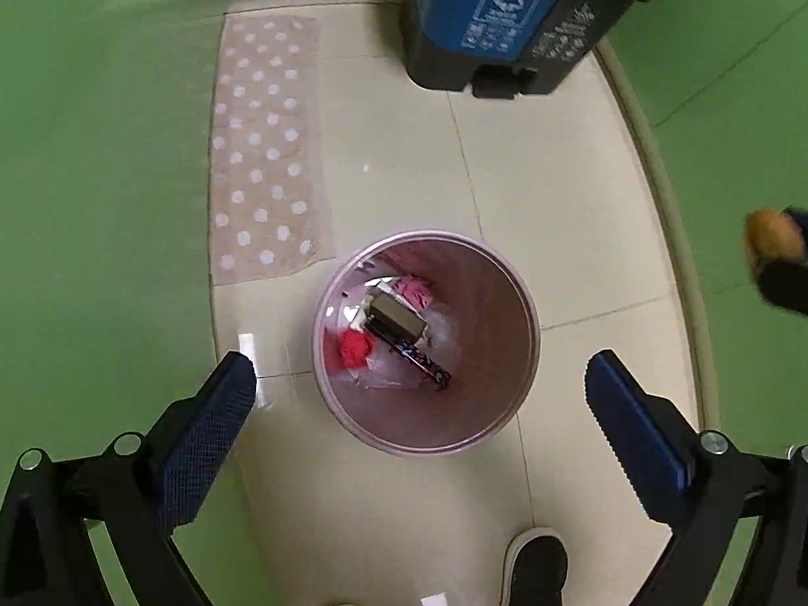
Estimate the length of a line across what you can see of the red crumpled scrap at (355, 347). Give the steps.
Physical size: about 5.4 cm
Edges: (355, 328), (355, 369)
Size in the image = 369 - 328 = 41 px
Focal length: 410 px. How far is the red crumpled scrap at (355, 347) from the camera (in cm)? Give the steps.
Distance = focal length * physical size / size in the image = 410 * 5.4 / 41 = 54.0 cm
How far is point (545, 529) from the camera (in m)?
0.576
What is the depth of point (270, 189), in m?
0.660
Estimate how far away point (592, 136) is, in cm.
85.9
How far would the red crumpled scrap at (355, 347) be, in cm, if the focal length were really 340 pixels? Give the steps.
Distance = focal length * physical size / size in the image = 340 * 5.4 / 41 = 44.8 cm
